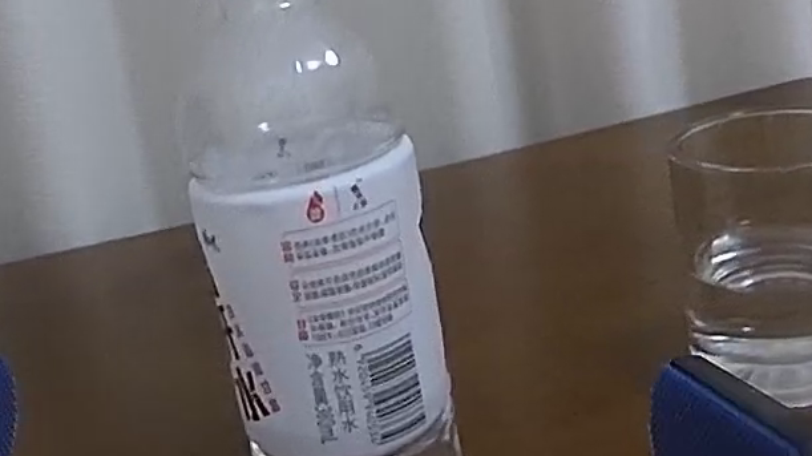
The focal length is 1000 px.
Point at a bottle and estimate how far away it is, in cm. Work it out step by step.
Position in the image: (303, 173)
Endpoints: (205, 257), (419, 221)
Apparent size = √((419 - 205)² + (257 - 221)²) = 217 px
Real size ≈ 5.1 cm
Depth = focal length × real size / apparent size = 1000 × 5.1 / 217 = 23.5 cm
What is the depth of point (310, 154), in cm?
22.5
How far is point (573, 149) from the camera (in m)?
0.62
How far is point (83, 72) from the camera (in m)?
0.60
